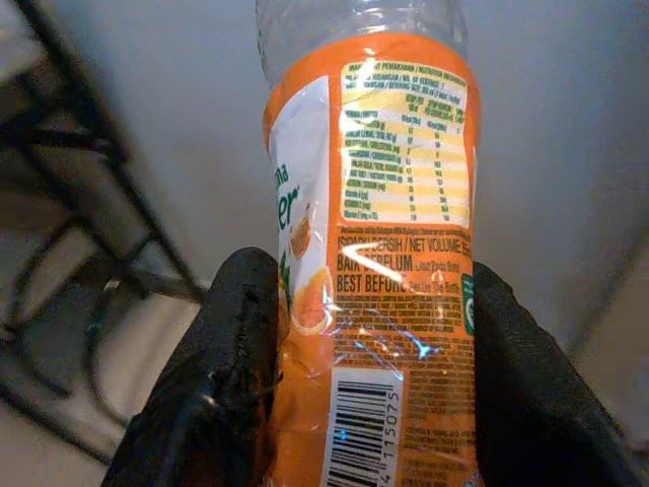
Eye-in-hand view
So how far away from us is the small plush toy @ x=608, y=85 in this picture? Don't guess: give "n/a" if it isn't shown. n/a
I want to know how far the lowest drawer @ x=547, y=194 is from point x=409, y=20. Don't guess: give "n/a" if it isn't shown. n/a
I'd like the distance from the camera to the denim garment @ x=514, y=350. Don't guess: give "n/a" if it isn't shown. n/a
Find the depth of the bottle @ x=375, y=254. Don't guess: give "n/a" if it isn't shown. 2.5 inches
